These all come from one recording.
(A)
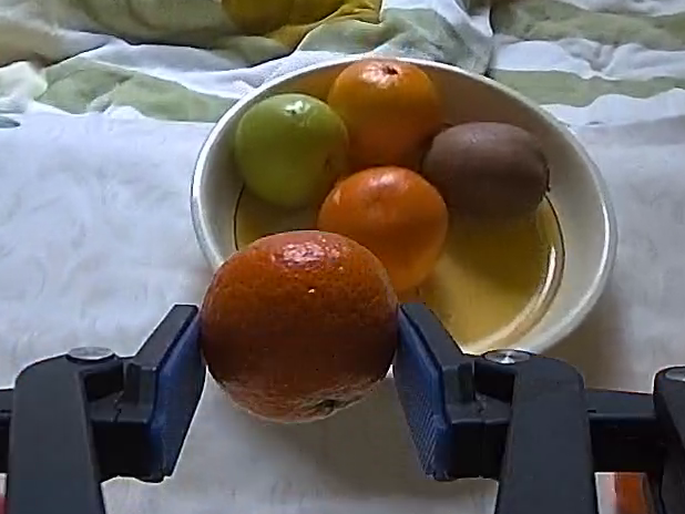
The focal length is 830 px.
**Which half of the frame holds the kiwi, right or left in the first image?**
right

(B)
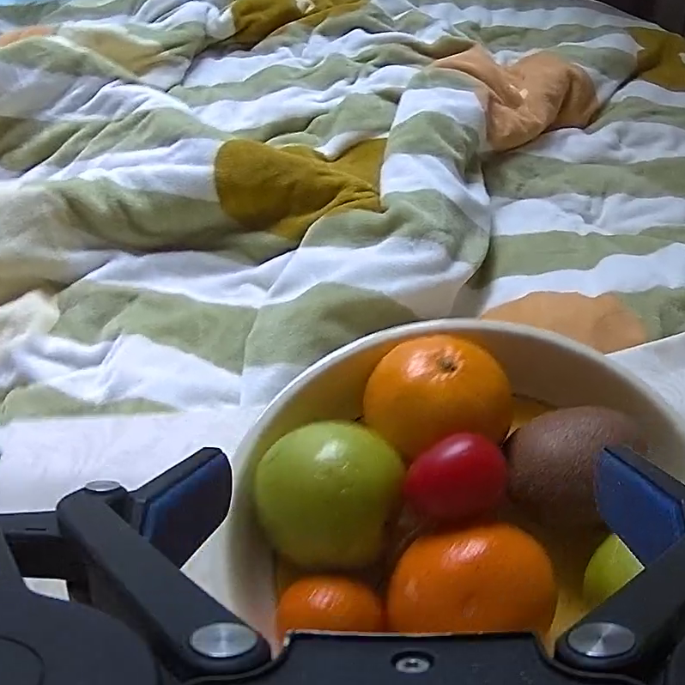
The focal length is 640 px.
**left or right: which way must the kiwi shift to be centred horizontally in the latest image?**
left

